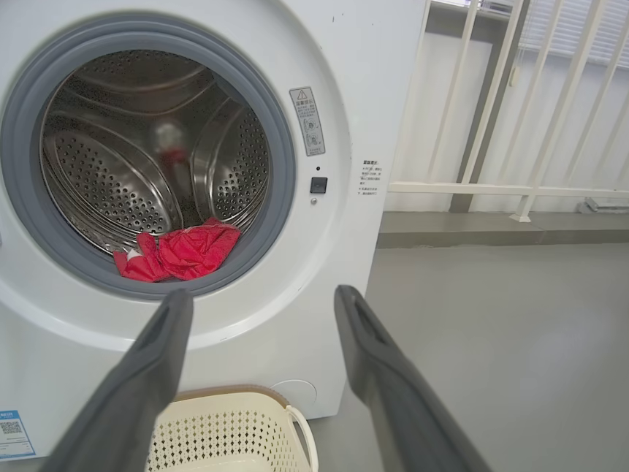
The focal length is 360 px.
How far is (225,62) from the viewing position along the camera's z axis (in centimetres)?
39.5

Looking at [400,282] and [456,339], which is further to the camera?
[400,282]

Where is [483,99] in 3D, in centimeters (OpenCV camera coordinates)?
(77.8, -63.2, 177.4)

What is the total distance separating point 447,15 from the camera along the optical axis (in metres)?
1.514

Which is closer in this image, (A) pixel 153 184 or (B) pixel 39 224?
(B) pixel 39 224

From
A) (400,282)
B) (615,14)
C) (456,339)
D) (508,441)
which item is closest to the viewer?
(508,441)

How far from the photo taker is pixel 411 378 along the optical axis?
0.071 m

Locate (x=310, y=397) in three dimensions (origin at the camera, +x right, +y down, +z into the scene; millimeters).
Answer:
(-7, 292, 628)

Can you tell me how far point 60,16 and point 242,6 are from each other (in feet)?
0.598

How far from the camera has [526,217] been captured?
76.63 inches

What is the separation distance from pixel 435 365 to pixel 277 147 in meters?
0.718

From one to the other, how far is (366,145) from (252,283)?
24.7 cm

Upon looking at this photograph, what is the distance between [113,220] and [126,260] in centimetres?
33.7

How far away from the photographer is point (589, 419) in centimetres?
80.6

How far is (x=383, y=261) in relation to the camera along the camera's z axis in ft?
4.772

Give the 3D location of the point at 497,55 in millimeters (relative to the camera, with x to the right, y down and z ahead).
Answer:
(800, -794, 1690)

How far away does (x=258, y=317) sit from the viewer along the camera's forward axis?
20.95 inches

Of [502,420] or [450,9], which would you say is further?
[450,9]

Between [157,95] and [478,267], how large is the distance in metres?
1.324

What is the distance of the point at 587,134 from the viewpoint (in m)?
1.925

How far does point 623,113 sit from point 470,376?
6.074 feet

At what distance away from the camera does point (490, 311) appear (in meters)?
1.191

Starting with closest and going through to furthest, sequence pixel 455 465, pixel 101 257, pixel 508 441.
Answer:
pixel 455 465 → pixel 101 257 → pixel 508 441
